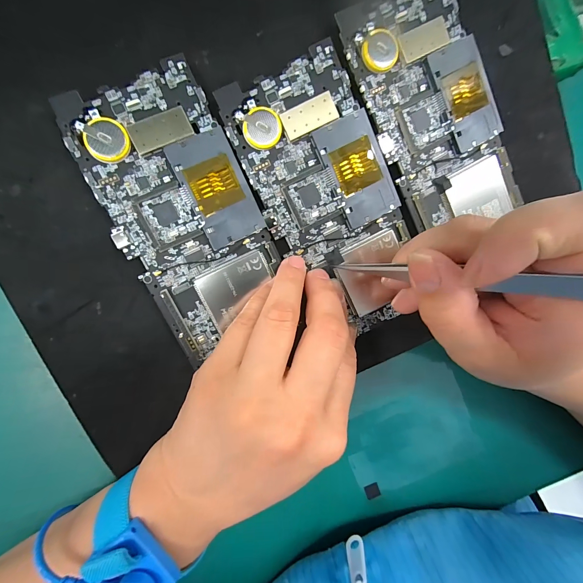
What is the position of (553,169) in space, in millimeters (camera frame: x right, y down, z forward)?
(173, -81, 192)

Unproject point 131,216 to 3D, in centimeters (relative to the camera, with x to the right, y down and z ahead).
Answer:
(-8.3, -3.9, 15.1)

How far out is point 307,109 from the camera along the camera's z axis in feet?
0.506

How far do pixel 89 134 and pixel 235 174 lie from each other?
0.070 meters

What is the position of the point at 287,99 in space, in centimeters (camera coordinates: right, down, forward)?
(-0.2, -10.3, 15.5)

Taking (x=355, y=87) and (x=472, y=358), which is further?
(x=355, y=87)

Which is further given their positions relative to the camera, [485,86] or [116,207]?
[485,86]

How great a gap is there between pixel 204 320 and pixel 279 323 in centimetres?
5.8

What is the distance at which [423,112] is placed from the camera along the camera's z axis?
169 mm

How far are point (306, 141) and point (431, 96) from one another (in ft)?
0.258

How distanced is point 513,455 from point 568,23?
1.056 feet

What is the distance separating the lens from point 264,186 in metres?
0.162

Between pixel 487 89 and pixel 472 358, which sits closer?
pixel 472 358

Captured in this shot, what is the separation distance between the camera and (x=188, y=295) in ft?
0.531

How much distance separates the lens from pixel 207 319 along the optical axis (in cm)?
16.6

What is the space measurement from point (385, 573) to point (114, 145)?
27.2 cm

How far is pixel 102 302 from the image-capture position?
15.9 centimetres

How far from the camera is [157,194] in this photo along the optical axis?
0.153 meters

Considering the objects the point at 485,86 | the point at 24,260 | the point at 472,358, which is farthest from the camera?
the point at 485,86

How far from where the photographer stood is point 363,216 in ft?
0.550

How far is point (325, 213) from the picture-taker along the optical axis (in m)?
0.168

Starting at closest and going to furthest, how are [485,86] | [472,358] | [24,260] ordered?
[472,358], [24,260], [485,86]

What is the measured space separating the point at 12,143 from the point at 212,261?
0.114 meters
